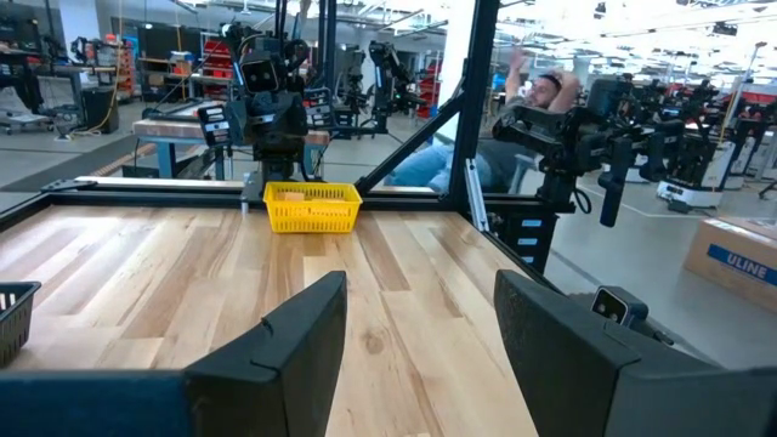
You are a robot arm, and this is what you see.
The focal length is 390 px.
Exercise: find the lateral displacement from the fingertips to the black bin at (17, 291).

Left: 33.0 cm

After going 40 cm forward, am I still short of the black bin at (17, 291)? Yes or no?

No

